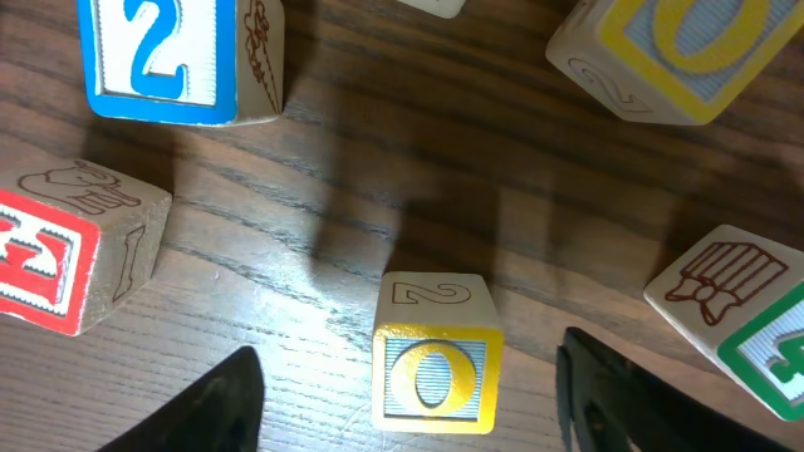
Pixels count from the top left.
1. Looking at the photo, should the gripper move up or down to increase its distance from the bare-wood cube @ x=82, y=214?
Down.
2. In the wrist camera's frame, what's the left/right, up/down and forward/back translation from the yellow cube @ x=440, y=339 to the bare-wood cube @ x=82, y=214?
Left by 78 mm; up by 28 mm; back by 4 mm.
